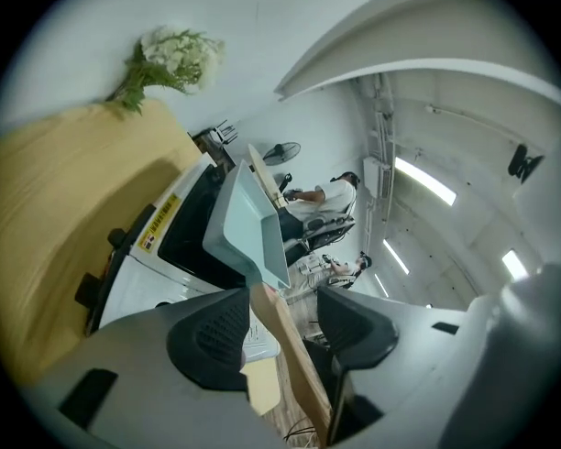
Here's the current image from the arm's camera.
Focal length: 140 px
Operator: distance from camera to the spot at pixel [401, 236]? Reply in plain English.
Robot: By my estimate, the spot at pixel [401, 236] is 3.34m from the camera.
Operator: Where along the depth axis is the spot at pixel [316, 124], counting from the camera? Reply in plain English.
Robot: The distance between the lens and the spot at pixel [316, 124] is 2.27m.
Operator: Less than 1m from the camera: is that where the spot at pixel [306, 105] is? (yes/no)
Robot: no
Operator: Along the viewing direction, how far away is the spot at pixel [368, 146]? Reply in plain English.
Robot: Along the camera's viewing axis, the spot at pixel [368, 146] is 2.62m out.
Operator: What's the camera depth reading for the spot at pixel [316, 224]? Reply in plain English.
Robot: The range from the camera to the spot at pixel [316, 224] is 1.12m.
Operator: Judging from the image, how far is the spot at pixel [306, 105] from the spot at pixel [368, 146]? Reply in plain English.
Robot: distance from the spot at pixel [306, 105] to the spot at pixel [368, 146] is roughly 1.69m
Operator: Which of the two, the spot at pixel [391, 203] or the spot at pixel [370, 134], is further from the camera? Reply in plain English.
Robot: Of the spot at pixel [391, 203] and the spot at pixel [370, 134], the one with the larger depth is the spot at pixel [391, 203].
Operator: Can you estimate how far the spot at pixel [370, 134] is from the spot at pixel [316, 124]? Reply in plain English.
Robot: distance from the spot at pixel [316, 124] to the spot at pixel [370, 134] is roughly 1.28m
